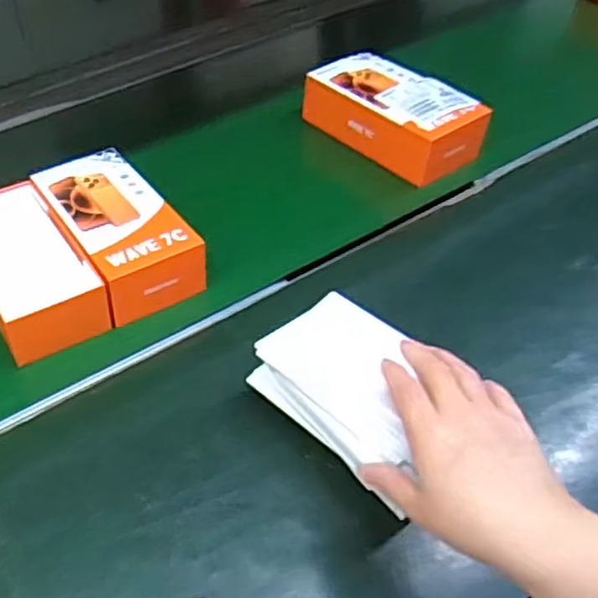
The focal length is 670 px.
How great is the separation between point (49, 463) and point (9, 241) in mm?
209

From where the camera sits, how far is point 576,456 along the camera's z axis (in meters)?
0.545

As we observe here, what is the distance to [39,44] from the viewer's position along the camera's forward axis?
1454 mm

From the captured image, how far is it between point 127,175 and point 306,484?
34.0 cm

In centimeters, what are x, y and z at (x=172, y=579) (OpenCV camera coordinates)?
(-8.4, 18.6, 42.2)

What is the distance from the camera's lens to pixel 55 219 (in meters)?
0.577

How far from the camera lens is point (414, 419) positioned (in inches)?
14.75

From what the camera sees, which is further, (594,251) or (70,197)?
(594,251)

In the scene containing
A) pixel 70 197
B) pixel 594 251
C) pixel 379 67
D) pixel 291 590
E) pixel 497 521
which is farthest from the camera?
pixel 379 67

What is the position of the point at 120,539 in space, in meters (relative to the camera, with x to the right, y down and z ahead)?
(-0.122, 0.165, 0.432)

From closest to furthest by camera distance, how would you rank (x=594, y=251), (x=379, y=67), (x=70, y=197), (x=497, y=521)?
(x=497, y=521) < (x=70, y=197) < (x=594, y=251) < (x=379, y=67)

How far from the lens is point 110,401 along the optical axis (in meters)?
0.506

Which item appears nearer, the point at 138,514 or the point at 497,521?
the point at 497,521

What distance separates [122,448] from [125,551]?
0.261 feet

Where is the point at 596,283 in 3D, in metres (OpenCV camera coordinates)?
(0.269, -0.010, 0.694)

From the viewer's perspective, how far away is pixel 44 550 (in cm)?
41.6

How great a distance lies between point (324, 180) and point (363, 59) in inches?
5.57

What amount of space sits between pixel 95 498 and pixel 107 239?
225mm

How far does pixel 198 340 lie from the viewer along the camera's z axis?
562 millimetres

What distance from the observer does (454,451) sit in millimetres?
356

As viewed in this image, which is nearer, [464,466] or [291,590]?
[464,466]

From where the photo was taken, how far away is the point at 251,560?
43.7 centimetres

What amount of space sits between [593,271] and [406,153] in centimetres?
20.8
